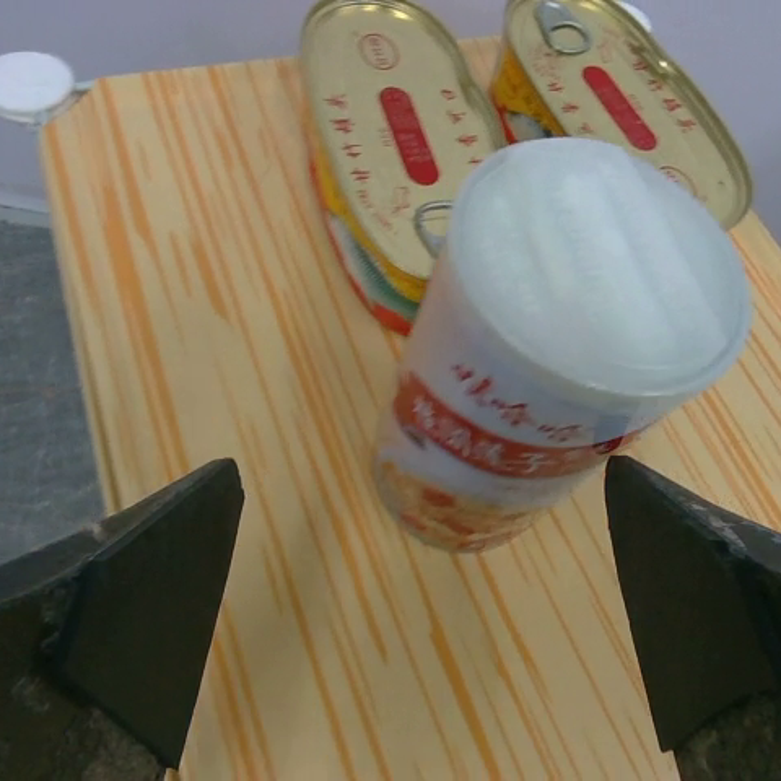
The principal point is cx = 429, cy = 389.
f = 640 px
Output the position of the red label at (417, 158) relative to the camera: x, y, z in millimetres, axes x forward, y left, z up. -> (240, 5, 87)
